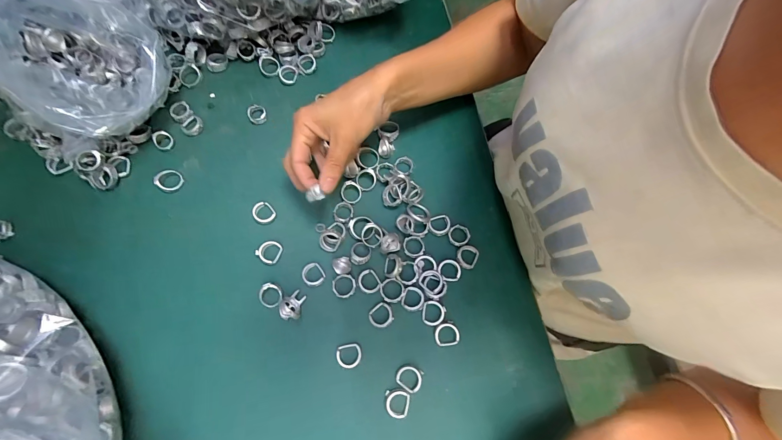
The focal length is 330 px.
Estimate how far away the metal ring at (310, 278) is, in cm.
34.2
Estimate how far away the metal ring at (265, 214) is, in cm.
36.0
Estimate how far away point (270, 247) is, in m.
0.34
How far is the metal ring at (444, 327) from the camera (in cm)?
32.8
